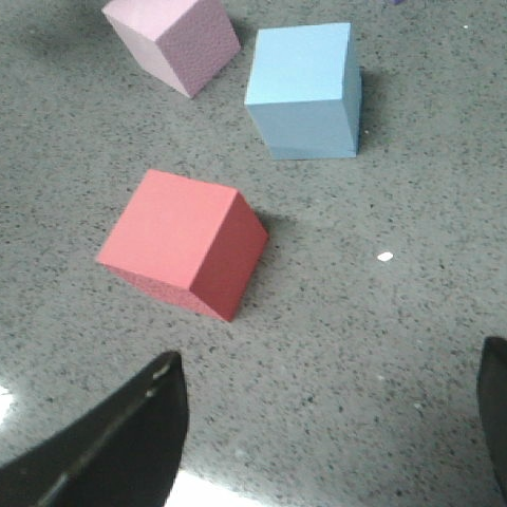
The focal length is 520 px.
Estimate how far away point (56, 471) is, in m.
0.070
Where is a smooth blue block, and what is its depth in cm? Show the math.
Position in the image: (303, 94)
Edge pixels: (300, 26), (305, 157)
Apparent size = √((305 - 300)² + (157 - 26)²) = 131 px
True size ≈ 8.1 cm
Distance = focal length × true size / apparent size = 520 × 8.1 / 131 = 32.2 cm
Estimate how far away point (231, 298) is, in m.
0.311
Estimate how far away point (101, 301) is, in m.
0.341
